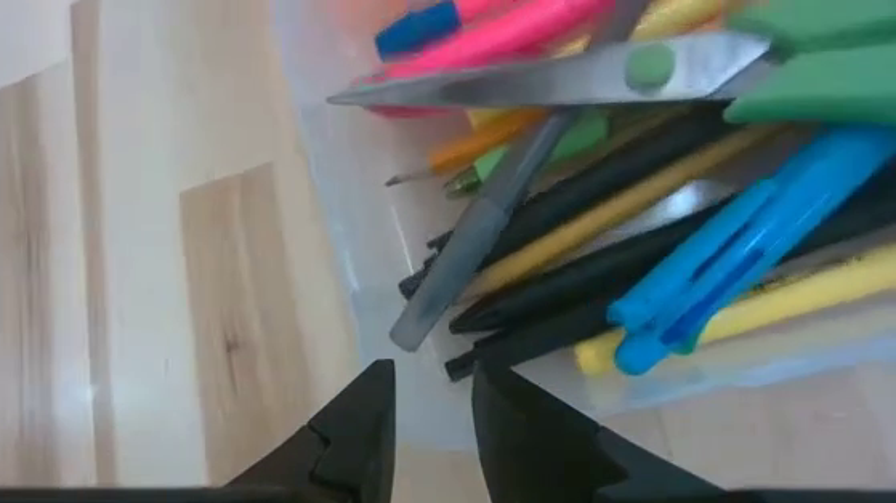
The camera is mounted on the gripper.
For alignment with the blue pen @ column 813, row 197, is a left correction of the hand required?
no
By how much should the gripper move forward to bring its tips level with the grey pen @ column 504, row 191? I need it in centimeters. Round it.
3cm
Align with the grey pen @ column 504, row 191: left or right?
right
